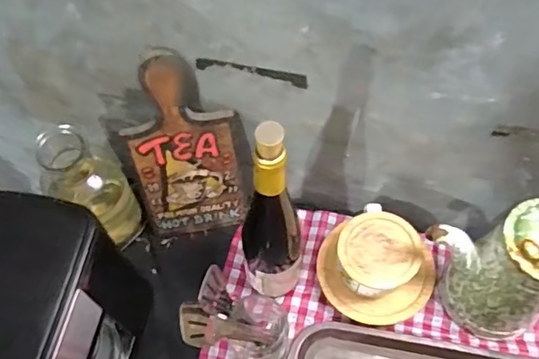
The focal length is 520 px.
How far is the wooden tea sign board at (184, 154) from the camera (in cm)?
66.4
